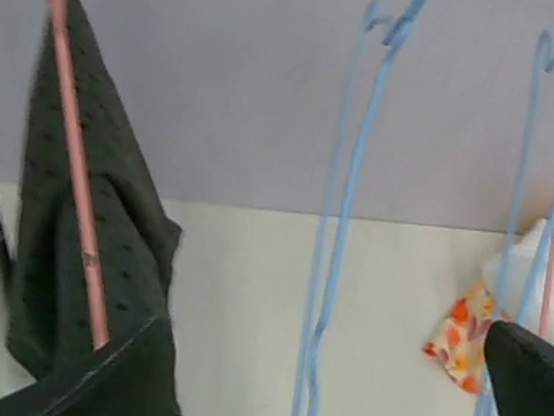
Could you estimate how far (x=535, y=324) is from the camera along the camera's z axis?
0.649m

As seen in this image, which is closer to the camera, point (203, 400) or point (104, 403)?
point (104, 403)

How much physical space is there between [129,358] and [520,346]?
3.13 inches

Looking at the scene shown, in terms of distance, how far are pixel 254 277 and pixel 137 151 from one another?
0.337 metres

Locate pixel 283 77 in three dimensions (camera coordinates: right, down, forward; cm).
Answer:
(0.8, -13.4, 66.9)

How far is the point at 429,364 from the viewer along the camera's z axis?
70.9 cm

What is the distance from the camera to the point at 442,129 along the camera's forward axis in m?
0.712

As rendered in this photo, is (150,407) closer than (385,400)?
Yes

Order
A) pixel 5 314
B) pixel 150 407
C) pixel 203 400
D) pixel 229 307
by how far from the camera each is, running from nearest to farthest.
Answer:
pixel 150 407 < pixel 5 314 < pixel 203 400 < pixel 229 307

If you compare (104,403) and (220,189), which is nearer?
(104,403)

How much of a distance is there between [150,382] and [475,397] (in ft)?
2.061

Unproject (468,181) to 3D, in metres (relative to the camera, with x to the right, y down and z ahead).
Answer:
(0.239, -0.033, 0.775)

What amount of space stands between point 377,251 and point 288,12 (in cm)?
33.3

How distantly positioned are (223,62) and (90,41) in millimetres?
227

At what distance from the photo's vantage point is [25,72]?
2.228ft

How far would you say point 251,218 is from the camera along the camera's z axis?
82.3 centimetres

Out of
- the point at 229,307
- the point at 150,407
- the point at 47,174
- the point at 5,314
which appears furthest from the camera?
the point at 229,307

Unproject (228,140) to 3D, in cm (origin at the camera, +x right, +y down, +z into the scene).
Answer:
(-5.4, -7.6, 74.0)

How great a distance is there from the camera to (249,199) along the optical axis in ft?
2.677

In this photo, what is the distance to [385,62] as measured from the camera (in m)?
0.636

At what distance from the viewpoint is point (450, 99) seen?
68.1 centimetres

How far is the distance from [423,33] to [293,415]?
40.5cm

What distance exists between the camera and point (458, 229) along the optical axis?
0.849 metres
